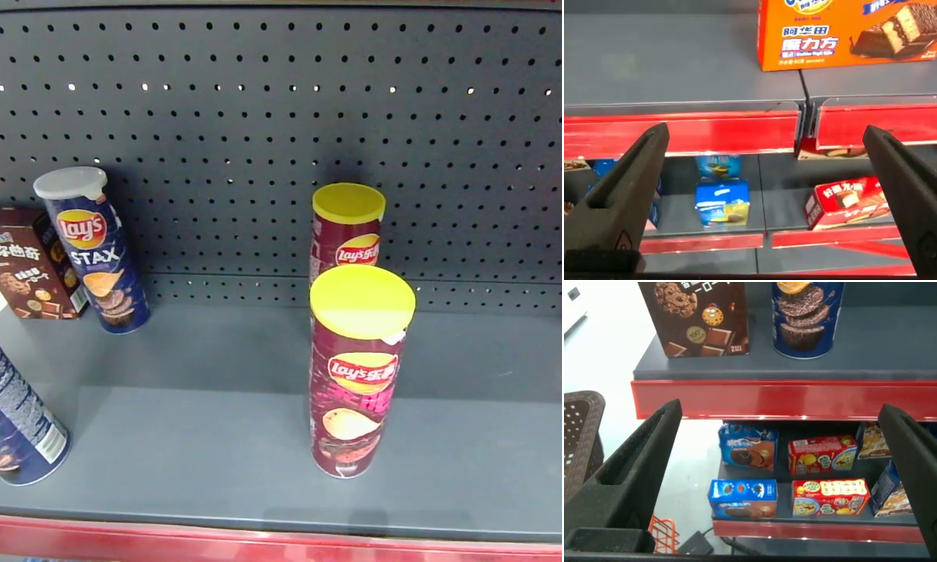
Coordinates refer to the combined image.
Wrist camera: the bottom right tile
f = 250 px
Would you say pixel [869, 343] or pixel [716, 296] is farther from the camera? Pixel [869, 343] is more distant.
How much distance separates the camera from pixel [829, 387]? About 22.9 cm.
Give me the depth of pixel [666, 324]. The camera is 23.1 cm from pixel [666, 324].
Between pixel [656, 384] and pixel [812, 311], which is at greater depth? Pixel [656, 384], I'd say.
